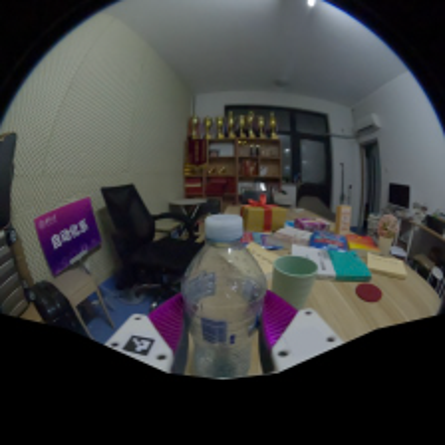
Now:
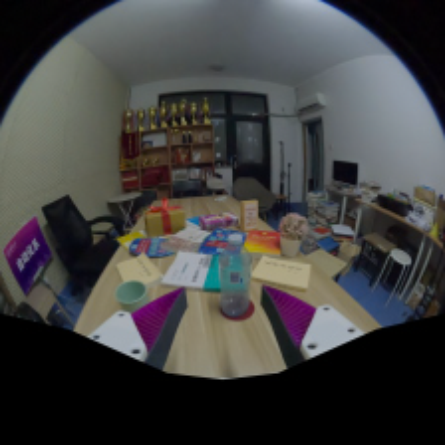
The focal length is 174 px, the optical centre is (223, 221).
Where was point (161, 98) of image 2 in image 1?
[228, 109]
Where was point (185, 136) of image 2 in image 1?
[253, 149]
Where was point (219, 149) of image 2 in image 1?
[285, 166]
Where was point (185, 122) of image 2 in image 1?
[253, 134]
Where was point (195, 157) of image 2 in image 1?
[262, 171]
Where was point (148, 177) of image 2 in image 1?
[212, 186]
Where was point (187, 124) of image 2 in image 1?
[255, 137]
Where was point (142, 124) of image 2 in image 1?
[209, 132]
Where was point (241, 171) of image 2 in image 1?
[304, 190]
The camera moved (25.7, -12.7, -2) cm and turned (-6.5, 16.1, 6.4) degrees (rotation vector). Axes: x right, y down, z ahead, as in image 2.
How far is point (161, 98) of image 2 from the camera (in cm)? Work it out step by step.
Match in image 1: (228, 109)
Lens distortion: too large to triangulate
Depth ≈ 277.6 cm
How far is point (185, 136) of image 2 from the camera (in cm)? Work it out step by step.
Match in image 1: (253, 149)
Lens distortion: too large to triangulate
Depth ≈ 302.5 cm
